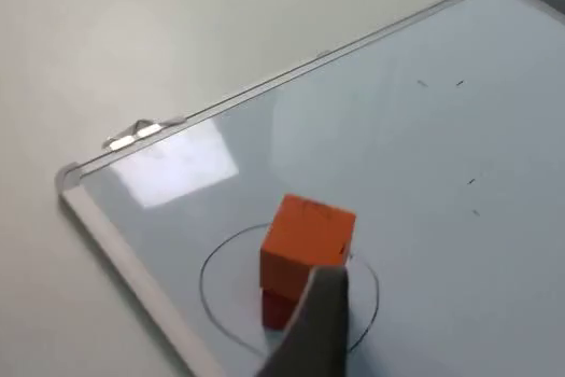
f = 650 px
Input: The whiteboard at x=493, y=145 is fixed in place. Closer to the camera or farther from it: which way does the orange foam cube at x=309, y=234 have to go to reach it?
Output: Farther.
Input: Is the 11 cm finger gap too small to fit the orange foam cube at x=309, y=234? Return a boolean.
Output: False
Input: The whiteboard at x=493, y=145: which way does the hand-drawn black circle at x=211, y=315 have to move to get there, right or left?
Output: Right.
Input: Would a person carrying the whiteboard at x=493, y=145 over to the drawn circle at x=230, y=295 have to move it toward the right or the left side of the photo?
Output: Left.
